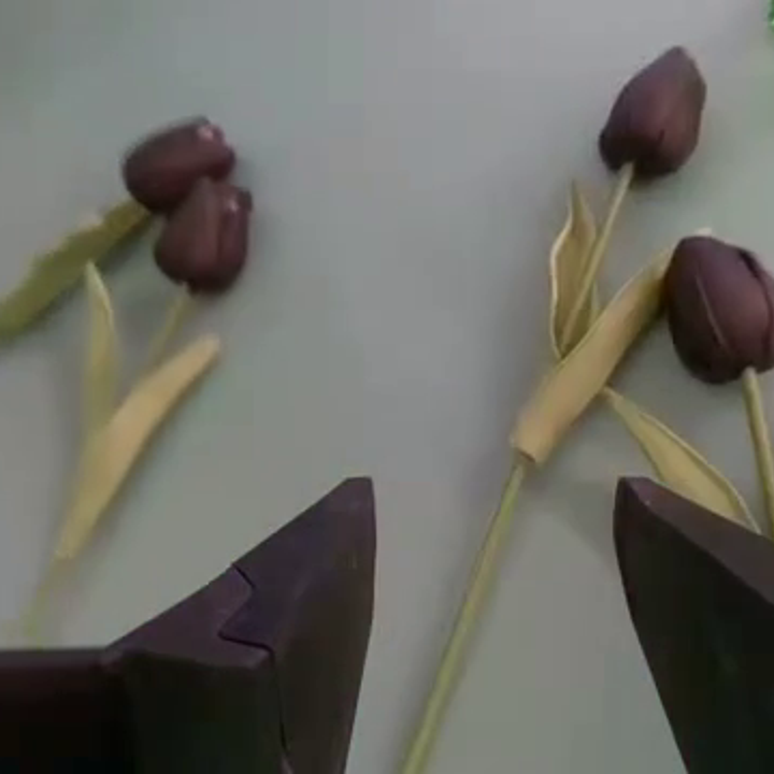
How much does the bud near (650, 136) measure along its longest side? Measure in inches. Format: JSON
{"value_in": 1.7}
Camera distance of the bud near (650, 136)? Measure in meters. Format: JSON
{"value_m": 0.231}
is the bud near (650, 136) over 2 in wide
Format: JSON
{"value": false}
